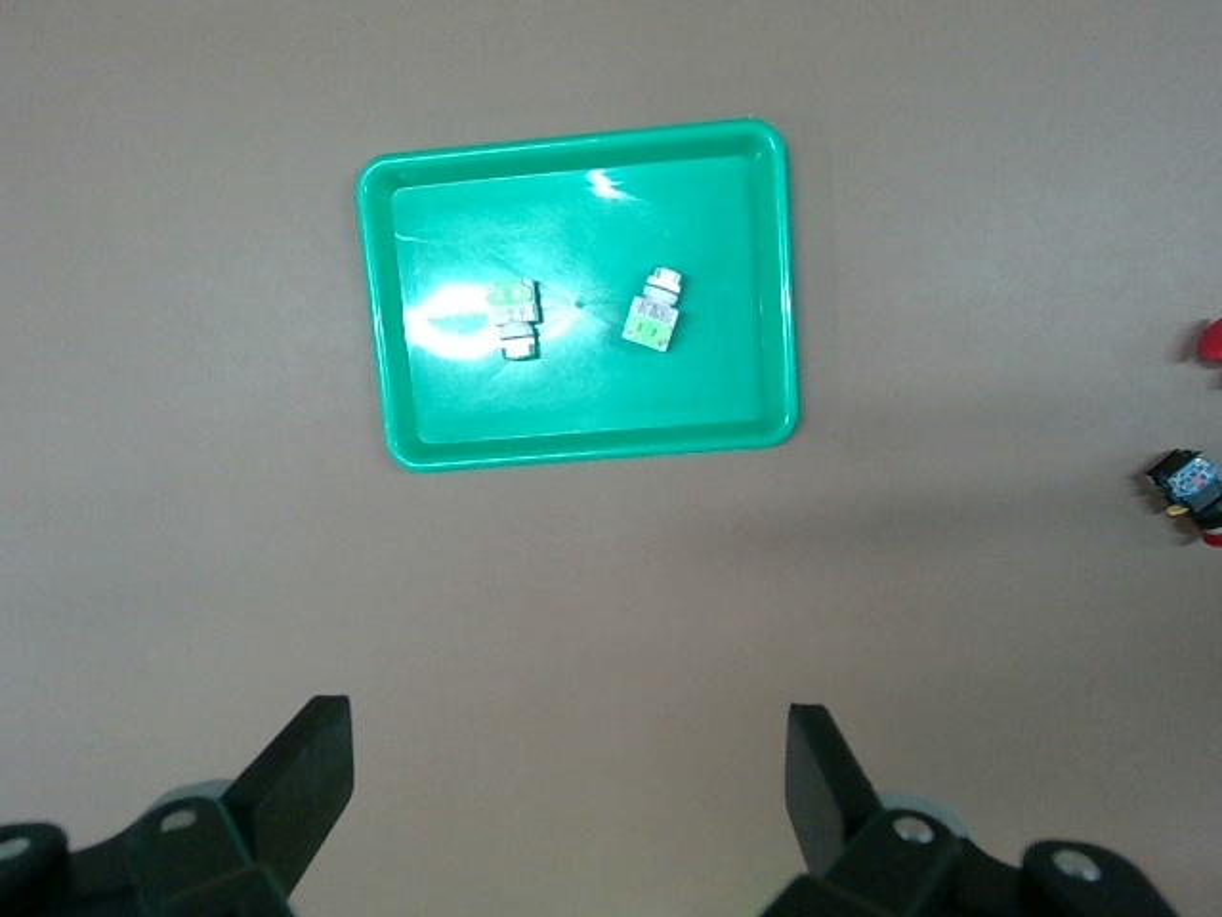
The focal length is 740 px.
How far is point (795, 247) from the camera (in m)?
0.598
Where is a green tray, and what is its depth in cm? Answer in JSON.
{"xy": [579, 214], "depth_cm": 60.2}
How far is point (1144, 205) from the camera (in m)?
0.582
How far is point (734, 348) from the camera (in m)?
0.612
